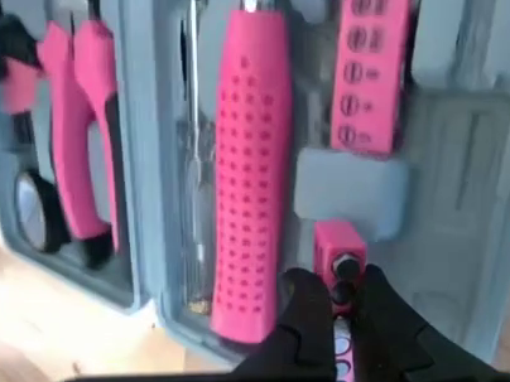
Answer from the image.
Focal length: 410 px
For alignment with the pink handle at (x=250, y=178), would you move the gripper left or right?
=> left
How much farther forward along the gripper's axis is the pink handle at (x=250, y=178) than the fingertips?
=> 0.9 in
